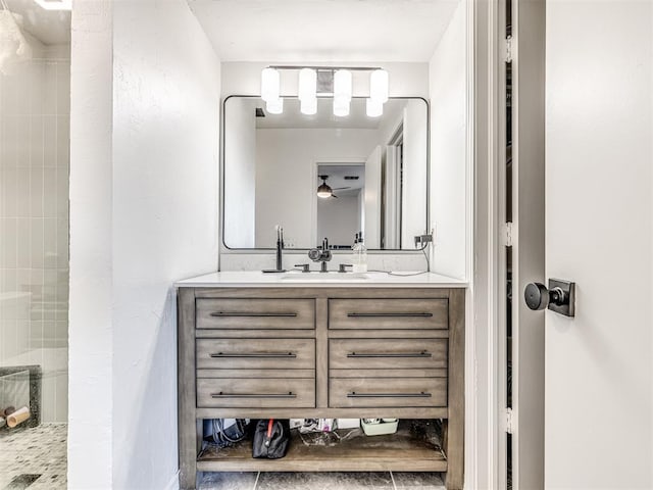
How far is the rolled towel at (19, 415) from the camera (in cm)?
136.0
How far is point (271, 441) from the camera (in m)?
1.583
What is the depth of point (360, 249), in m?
2.172
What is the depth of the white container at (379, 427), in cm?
173.8
